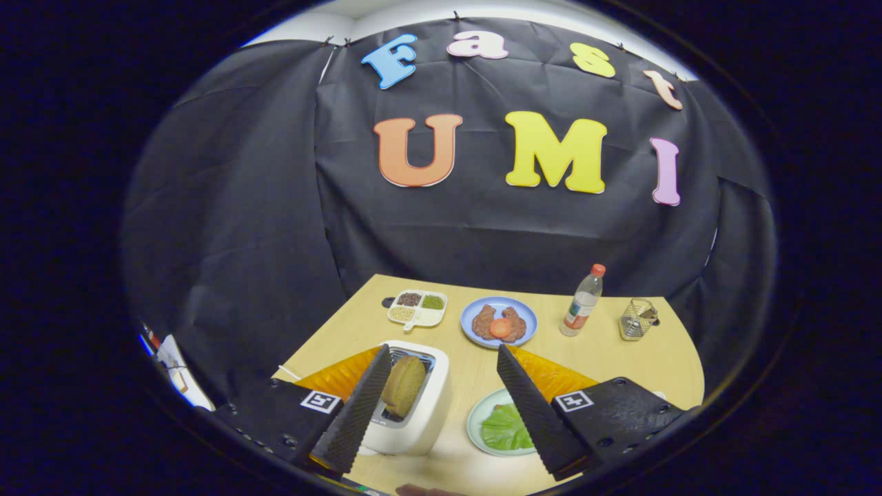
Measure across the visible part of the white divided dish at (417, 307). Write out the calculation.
Actual size: about 15.9 cm
Opposite edges: (388, 310), (445, 310)
Apparent size = 445 - 388 = 57 px
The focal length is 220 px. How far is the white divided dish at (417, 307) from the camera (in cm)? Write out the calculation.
Depth = focal length * actual size / apparent size = 220 * 15.9 / 57 = 61.4 cm
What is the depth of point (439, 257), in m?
0.831
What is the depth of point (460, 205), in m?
0.746
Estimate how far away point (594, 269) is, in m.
0.418
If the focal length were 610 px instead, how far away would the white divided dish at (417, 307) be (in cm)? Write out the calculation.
Depth = focal length * actual size / apparent size = 610 * 15.9 / 57 = 170.2 cm
